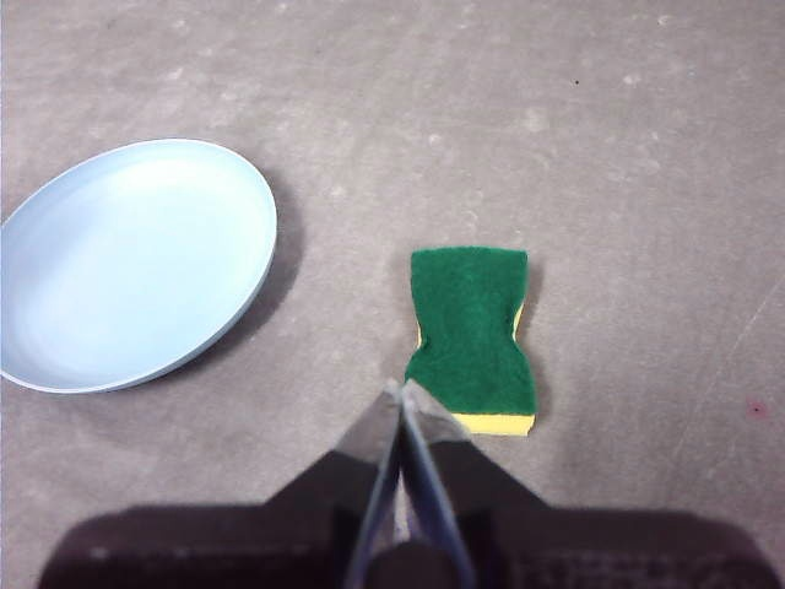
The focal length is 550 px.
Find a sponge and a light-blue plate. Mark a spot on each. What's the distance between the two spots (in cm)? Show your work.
Sponge: at (467, 361), depth ≈ 28.0 cm
Light-blue plate: at (137, 257), depth ≈ 37.6 cm
Offset in the image plane ≈ 22.0 cm
Depth offset = 37.6 - 28.0 = 9.6 cm
Total distance = √(offset in the image plane² + depth offset²) = √(22.0² + 9.6²) = 24.0 cm
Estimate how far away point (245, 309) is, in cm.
32.5
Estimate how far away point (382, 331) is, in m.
0.332
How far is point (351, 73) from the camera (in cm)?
46.6
